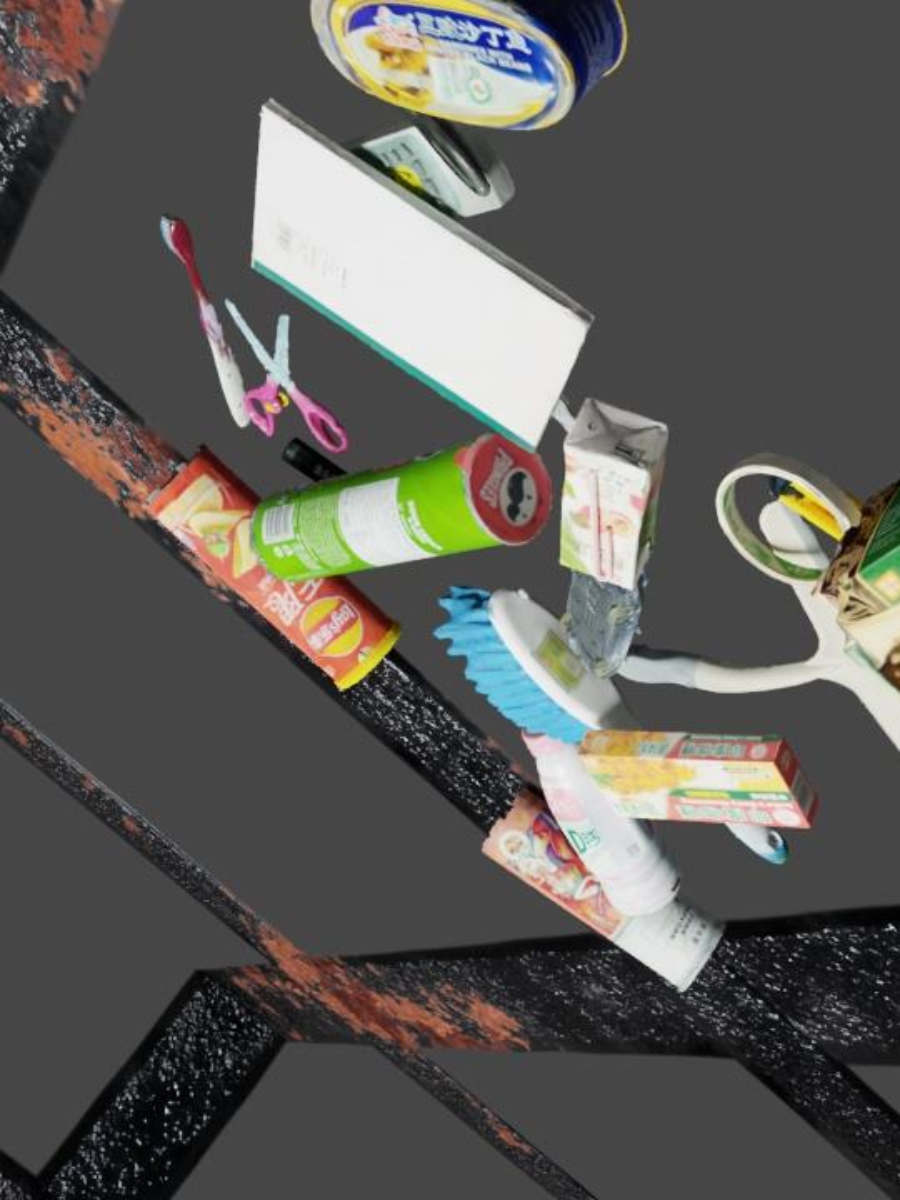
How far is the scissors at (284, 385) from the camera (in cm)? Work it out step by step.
Edges: (225, 300), (346, 450)
True size across the view ≈ 13.3 cm
Size in the image = √((346 − 225)² + (450 − 300)²) = 193 px
Focal length ≈ 1530 px
Distance from the camera = focal length × true size ÷ size in the image = 1530 × 13.3 ÷ 193 = 105.4 cm
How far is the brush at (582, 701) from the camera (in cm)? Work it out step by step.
Edges: (493, 592), (774, 864)
True size across the view ≈ 29.0 cm
Size in the image = √((774 − 493)² + (864 − 592)²) = 391 px
Distance from the camera = focal length × true size ÷ size in the image = 1530 × 29.0 ÷ 391 = 113.5 cm
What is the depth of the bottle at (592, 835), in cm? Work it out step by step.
Edges: (538, 734), (658, 912)
True size across the view ≈ 17.3 cm
Size in the image = √((658 − 538)² + (912 − 734)²) = 215 px
Distance from the camera = focal length × true size ÷ size in the image = 1530 × 17.3 ÷ 215 = 123.1 cm
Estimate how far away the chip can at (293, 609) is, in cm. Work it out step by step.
Edges: (172, 478), (376, 666)
True size across the view ≈ 22.1 cm
Size in the image = √((376 − 172)² + (666 − 478)²) = 277 px
Distance from the camera = focal length × true size ÷ size in the image = 1530 × 22.1 ÷ 277 = 122.1 cm
